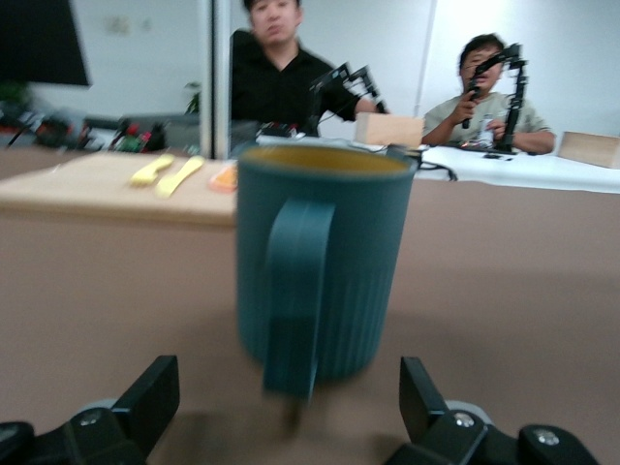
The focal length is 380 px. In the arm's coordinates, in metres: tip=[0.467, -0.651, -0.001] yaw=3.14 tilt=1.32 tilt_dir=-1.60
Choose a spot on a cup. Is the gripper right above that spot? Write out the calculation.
Cup: pixel (323, 266)
Where the gripper would land: (289, 378)
Offset right in the image ≈ 0.008 m
Offset up in the image ≈ -0.022 m, ignoring height (the point only appears above the landing spot because of the viewpoint)
Image right, in the arm's axes = (cos(yaw), sin(yaw)) = (cos(3.14), sin(3.14)) = (-1.000, 0.002)
Image up, in the arm's axes = (-sin(yaw), cos(yaw)) = (-0.002, -1.000)
Move = offset right · image right + offset up · image up = 0.008 · (-1.000, 0.002) + (-0.022) · (-0.002, -1.000) = (-0.008, 0.022) m
Goal = tip + move = (0.467, -0.651) + (-0.008, 0.022) = (0.459, -0.629) m
Distance to move = √((-0.008)² + 0.022²) = 0.023 m
Lined up (within 0.02 m)? 0.023 ≥ 0.02, so no
